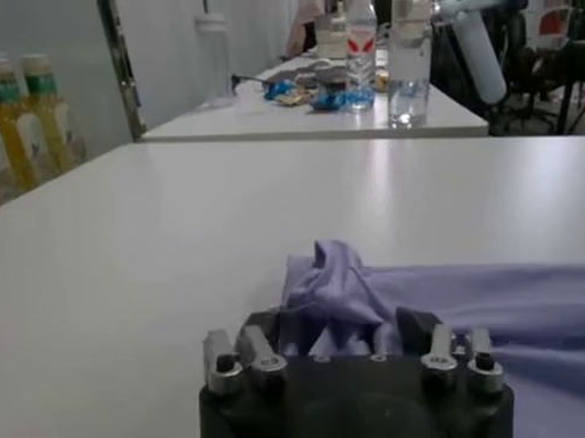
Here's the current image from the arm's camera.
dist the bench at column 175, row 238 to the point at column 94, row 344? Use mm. Best guess: 126 millimeters.
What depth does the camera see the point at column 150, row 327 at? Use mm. Somewhere near 242 millimeters.
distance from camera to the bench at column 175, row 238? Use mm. That's 346 millimeters.
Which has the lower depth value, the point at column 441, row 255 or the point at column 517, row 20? The point at column 441, row 255, I think.
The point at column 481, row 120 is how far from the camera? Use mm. The depth is 635 millimeters.
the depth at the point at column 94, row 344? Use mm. Roughly 233 millimeters from the viewpoint.
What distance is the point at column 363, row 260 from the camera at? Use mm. I'd say 289 millimeters.
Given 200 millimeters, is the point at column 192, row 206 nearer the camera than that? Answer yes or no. no
